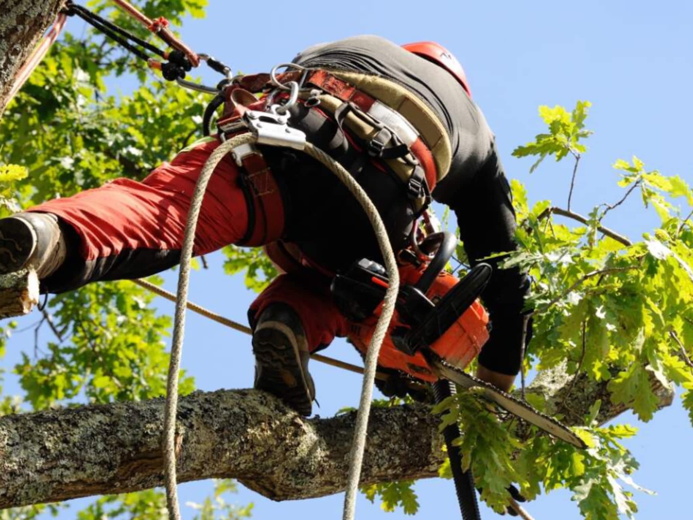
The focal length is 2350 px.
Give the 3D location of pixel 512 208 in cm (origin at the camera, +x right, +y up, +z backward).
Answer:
(64, 20, -898)

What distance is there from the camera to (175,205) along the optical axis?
22.1ft

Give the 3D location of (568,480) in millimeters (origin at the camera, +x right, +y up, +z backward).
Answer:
(720, -713, -7602)

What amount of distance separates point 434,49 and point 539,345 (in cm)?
114

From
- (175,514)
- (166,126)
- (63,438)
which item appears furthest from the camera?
(166,126)

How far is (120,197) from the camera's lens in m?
6.47

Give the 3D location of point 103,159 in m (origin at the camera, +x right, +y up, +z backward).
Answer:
(-1.80, 0.74, -17.34)

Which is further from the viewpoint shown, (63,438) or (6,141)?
(6,141)

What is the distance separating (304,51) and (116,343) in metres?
9.78

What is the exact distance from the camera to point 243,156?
699 cm

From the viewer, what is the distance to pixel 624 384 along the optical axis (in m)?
7.79

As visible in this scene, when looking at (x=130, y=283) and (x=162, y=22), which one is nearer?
(x=162, y=22)

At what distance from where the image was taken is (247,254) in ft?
57.0

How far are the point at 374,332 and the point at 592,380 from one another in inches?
112

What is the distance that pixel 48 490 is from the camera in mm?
6211

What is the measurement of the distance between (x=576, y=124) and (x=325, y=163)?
292 cm

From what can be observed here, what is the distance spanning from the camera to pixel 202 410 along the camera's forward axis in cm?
702

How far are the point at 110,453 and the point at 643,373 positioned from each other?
2134 millimetres

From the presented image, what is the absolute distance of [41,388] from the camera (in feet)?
59.4

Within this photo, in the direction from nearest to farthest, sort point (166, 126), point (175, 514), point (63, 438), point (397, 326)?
point (175, 514), point (63, 438), point (397, 326), point (166, 126)

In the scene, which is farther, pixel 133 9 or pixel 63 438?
pixel 133 9

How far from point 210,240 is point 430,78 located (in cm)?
148

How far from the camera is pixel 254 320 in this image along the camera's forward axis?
829cm
